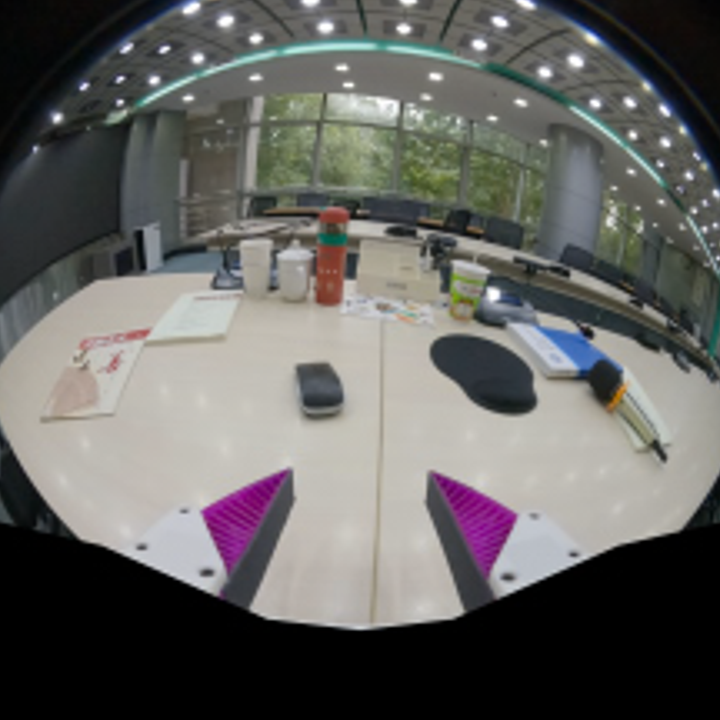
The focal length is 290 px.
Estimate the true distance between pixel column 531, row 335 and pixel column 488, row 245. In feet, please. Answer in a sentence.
That's roughly 6.5 ft.
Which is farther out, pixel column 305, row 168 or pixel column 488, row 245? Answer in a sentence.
My answer is pixel column 305, row 168.
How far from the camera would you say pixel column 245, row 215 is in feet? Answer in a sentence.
It's 14.9 ft away.
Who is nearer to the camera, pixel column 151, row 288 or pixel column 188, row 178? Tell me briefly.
Looks like pixel column 151, row 288.
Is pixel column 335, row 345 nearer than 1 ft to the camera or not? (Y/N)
N
